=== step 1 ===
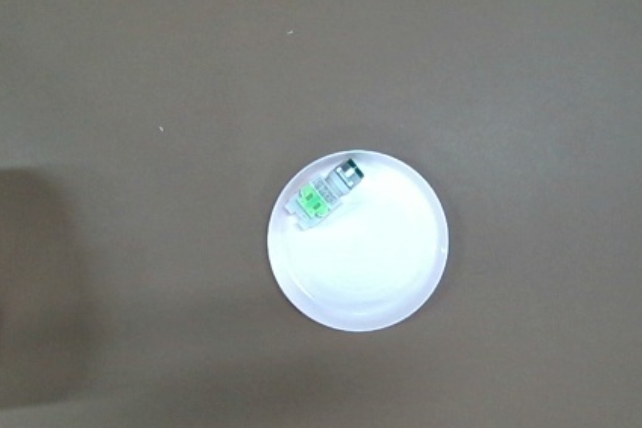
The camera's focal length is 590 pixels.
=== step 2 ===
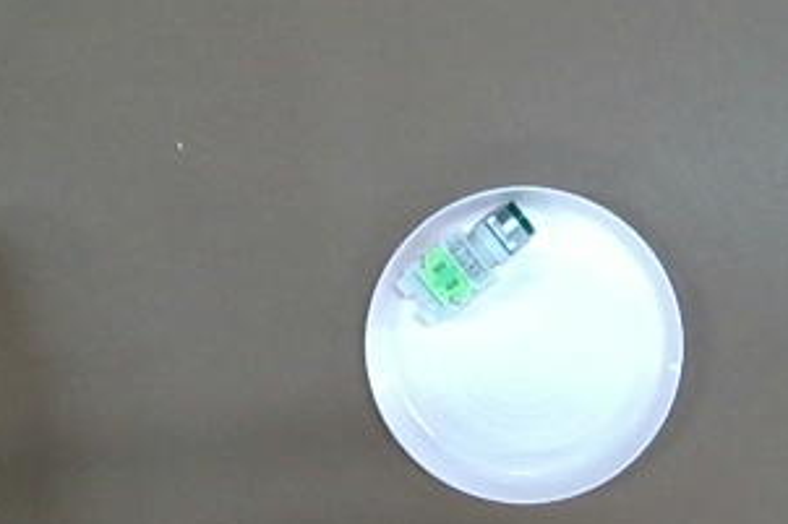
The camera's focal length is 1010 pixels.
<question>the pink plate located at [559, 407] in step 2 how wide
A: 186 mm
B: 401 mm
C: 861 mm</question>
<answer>A</answer>
